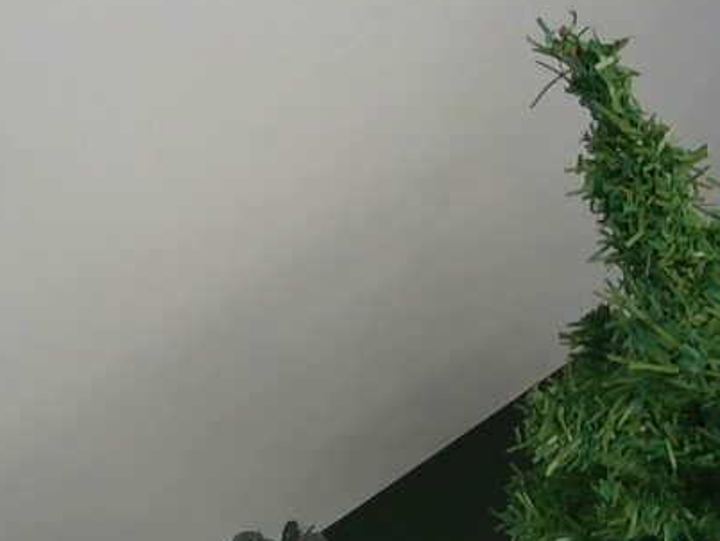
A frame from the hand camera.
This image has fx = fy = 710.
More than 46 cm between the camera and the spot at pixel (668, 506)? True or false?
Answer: False
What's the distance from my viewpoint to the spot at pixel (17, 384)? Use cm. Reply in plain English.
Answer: Its depth is about 54.3 cm.
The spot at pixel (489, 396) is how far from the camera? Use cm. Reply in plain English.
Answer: It's 78.1 cm away.
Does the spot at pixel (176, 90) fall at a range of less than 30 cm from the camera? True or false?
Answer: False
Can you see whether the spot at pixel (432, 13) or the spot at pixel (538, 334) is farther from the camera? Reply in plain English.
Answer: The spot at pixel (538, 334) is farther.
